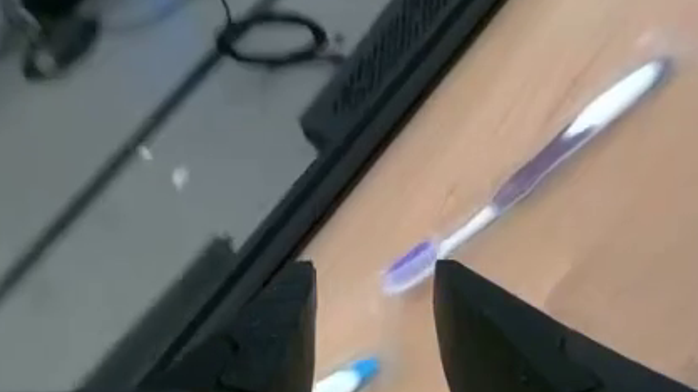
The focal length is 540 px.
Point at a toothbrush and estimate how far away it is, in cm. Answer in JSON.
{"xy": [410, 270], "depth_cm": 25.3}
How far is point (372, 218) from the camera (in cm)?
27.8
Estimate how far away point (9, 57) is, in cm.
209.8
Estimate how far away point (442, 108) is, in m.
0.30
